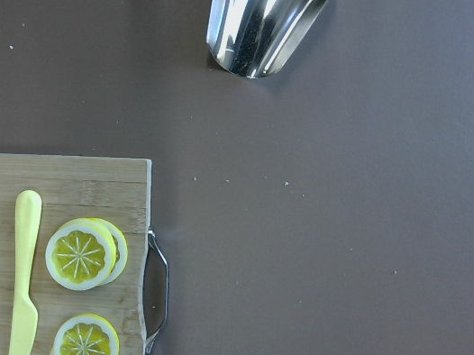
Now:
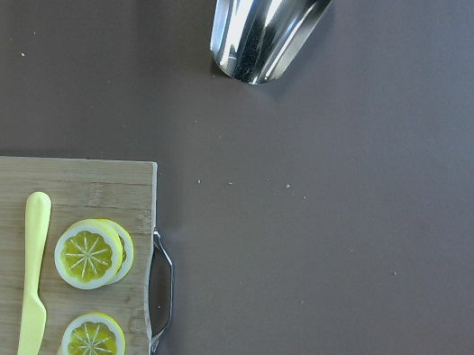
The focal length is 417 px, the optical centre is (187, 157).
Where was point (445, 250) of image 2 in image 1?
[447, 249]
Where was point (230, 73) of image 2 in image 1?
[227, 66]
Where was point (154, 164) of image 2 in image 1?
[148, 161]
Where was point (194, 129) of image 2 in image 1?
[189, 125]
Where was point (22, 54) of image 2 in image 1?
[11, 47]
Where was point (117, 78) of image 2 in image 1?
[110, 72]
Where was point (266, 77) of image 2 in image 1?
[265, 71]
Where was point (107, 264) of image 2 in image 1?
[100, 264]
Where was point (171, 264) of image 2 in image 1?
[166, 264]
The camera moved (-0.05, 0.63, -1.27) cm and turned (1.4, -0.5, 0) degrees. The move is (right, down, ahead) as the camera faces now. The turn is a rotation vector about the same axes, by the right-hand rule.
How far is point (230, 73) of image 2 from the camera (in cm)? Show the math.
Match in image 1: (227, 66)
Lens distortion: small
Without the rotation = (227, 66) rotated by (-1.4, 0.5, 0) degrees = (230, 77)
Shift in y = 77 - 73 = 4 px, too small to triangulate
Depth ~ 37.3 cm
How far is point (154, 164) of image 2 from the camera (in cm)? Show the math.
Match in image 1: (148, 161)
Lens distortion: small
Without the rotation = (148, 161) rotated by (-1.4, 0.5, 0) degrees = (152, 171)
Shift in y = 171 - 164 = 7 px, too small to triangulate
Depth ~ 37.9 cm
